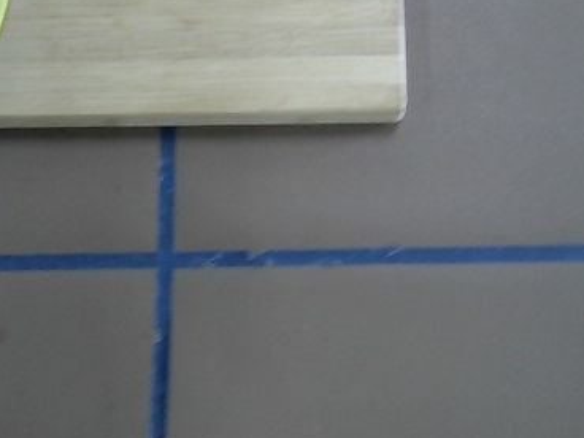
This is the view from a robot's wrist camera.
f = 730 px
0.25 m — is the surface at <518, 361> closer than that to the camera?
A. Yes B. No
B
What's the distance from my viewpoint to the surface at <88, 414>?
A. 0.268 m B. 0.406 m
B
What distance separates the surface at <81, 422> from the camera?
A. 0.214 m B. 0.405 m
B
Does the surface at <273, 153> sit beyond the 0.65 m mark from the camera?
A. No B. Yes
A
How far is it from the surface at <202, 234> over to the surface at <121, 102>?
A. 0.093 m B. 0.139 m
A
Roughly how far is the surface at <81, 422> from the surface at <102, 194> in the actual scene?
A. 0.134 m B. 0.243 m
A
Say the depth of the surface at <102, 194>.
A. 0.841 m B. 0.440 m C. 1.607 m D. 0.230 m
B
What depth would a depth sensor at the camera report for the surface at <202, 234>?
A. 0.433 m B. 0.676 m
A
